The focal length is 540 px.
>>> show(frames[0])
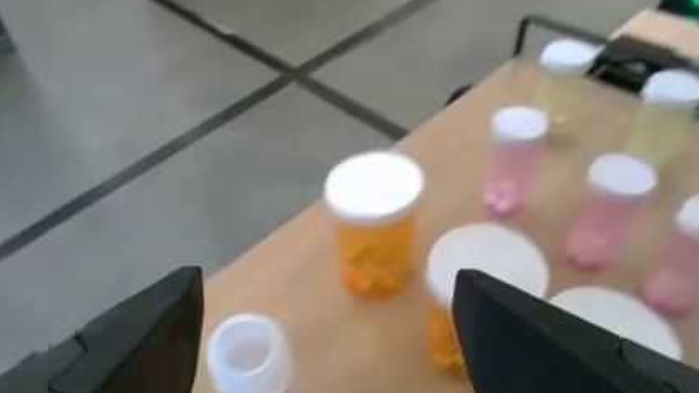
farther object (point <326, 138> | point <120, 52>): point <120, 52>
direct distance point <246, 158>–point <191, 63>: 0.70 metres
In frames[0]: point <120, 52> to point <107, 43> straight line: 0.12 metres
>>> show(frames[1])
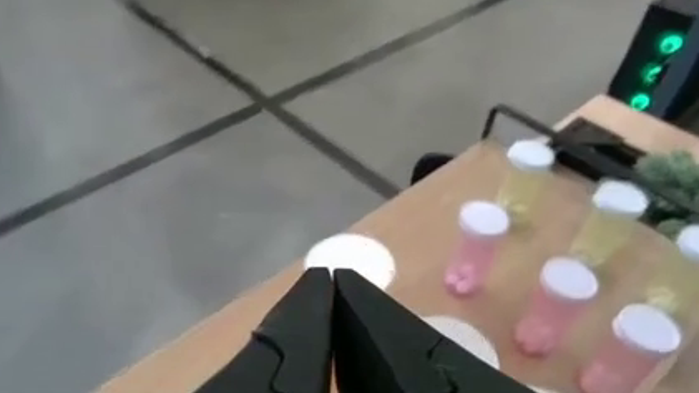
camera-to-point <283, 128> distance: 2.07 metres
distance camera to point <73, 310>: 1.41 metres
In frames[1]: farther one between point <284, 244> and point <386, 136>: point <386, 136>
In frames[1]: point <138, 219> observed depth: 1.67 metres
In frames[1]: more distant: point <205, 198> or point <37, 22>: point <37, 22>
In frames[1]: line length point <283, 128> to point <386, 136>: 0.39 metres
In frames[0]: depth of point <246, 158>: 1.83 metres
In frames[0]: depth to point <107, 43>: 2.43 metres
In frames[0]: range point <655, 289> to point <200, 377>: 0.23 metres
